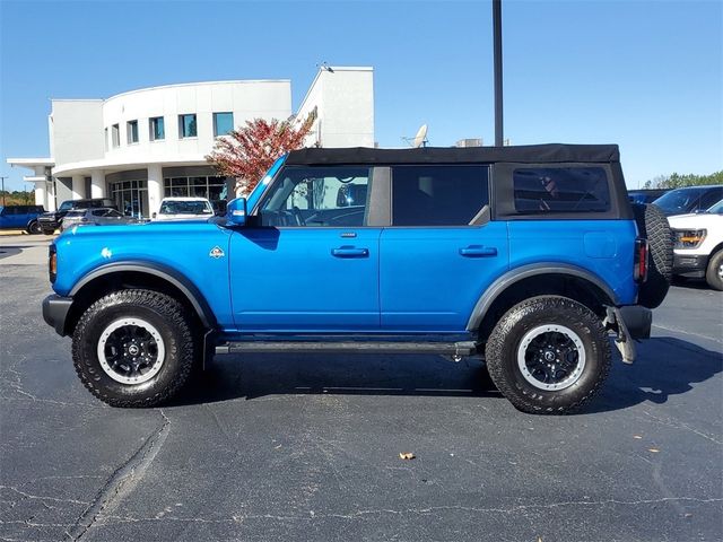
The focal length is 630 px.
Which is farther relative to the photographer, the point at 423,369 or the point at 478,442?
the point at 423,369

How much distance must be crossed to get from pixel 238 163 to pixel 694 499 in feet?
89.5

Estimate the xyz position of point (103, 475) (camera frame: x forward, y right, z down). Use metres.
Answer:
(3.80, -1.55, 1.23)

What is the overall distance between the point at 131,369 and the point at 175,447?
1069mm

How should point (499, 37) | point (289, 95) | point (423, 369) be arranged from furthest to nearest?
point (289, 95)
point (499, 37)
point (423, 369)

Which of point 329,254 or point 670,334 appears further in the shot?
point 670,334

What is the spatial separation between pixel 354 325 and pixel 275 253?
84 centimetres

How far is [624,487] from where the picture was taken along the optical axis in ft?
12.0

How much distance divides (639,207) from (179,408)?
166 inches

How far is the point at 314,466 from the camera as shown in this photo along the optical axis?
12.9 feet

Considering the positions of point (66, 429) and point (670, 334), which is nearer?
point (66, 429)

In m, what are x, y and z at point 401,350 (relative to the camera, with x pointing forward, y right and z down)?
(4.82, 0.31, 0.61)

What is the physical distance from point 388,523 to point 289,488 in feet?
2.24

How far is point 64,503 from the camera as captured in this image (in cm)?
345

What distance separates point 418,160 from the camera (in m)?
5.03

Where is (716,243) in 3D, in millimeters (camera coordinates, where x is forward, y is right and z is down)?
(11273, 6339, -494)

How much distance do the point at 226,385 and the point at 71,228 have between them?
188 centimetres

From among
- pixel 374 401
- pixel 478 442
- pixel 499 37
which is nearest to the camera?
pixel 478 442

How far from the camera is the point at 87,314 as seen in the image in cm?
495

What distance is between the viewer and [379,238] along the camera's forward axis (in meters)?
4.84

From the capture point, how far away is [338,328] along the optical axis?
16.4ft

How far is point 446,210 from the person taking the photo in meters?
4.99

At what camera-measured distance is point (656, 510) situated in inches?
133
